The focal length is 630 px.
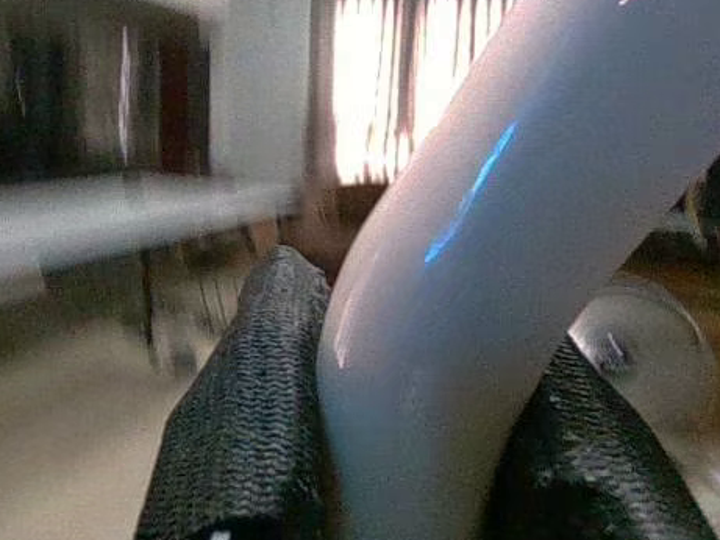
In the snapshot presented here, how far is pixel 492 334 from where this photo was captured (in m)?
0.062

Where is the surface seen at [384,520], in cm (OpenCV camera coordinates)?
(0.2, 2.6, 6.7)

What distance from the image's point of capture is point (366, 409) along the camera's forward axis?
0.214 ft

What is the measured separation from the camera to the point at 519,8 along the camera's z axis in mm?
68

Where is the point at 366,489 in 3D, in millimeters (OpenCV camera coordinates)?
(1, 22, 67)

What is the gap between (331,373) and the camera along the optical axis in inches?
2.68

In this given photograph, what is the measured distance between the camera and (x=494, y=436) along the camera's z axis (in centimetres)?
6.5

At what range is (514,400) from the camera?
65 millimetres

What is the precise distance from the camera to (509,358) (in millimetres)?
64

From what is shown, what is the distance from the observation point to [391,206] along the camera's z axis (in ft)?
0.225

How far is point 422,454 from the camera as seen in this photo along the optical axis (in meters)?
0.065
